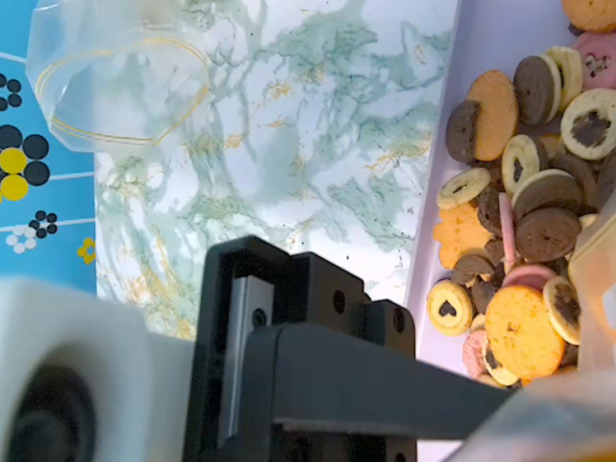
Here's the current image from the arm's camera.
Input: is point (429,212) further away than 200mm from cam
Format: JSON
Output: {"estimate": true}
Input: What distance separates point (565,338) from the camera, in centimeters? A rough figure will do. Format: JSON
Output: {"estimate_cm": 23}
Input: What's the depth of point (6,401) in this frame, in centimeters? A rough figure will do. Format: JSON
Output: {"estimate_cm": 7}
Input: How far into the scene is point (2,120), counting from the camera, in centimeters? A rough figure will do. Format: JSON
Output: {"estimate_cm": 66}
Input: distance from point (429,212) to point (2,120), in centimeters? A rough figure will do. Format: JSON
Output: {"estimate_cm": 55}
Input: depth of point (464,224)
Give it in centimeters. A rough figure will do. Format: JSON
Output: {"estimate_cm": 28}
